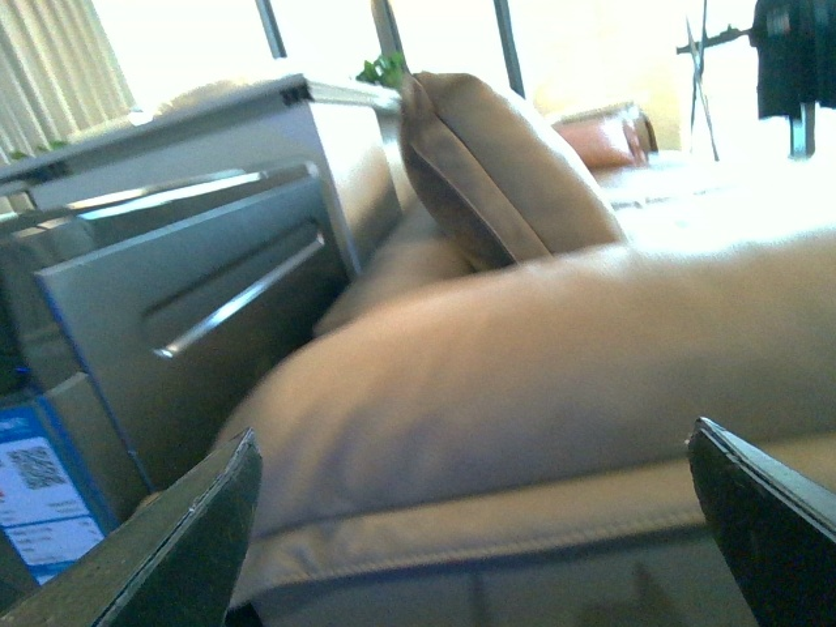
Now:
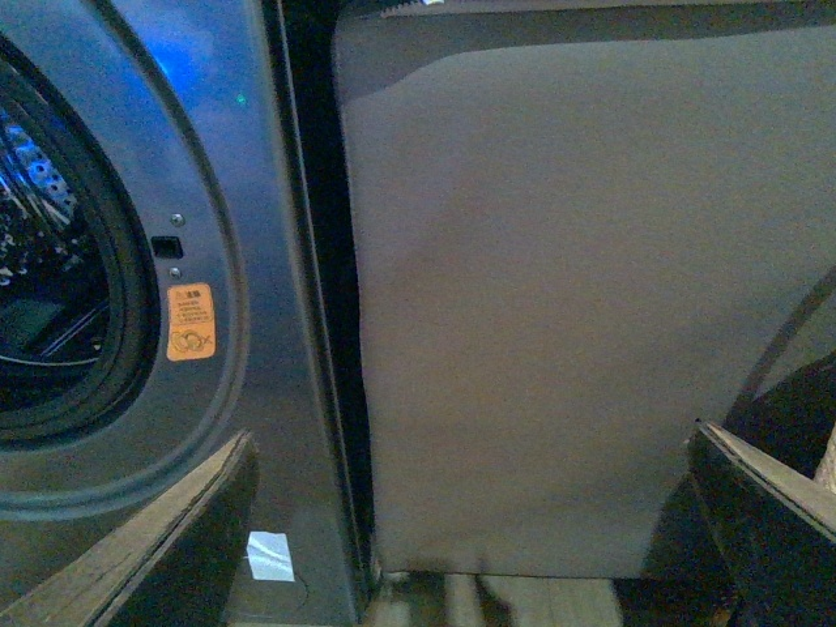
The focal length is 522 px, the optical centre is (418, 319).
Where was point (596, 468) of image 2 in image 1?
out of view
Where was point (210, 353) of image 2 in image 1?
out of view
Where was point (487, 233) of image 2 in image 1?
out of view
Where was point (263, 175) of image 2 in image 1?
out of view
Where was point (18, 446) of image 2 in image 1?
out of view
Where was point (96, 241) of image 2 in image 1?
out of view
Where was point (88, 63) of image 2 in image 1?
out of view
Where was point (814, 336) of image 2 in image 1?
out of view
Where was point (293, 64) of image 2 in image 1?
out of view
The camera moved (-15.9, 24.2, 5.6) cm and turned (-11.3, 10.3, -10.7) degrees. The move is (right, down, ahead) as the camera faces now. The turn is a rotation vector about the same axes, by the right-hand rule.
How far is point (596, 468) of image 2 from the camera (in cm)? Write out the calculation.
Match in image 1: out of view, so can't triangulate
Depth by eye: about 39.7 cm
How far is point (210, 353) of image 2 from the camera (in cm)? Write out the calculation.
Match in image 1: out of view, so can't triangulate
Depth by eye: about 34.0 cm
